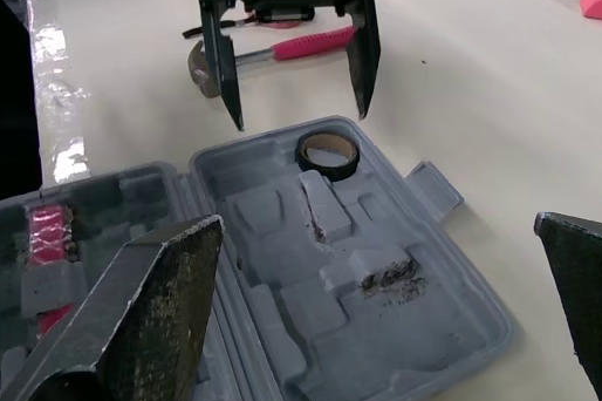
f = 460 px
Operator: Quick check: the black tape roll near (x=340, y=143) wider than 2 centimetres? Return a boolean.
Robot: true
Operator: In this picture, how far from the camera is the black tape roll near (x=340, y=143)? (in cm) Use a full sentence.
Robot: The black tape roll near (x=340, y=143) sits 31.4 centimetres from the camera.
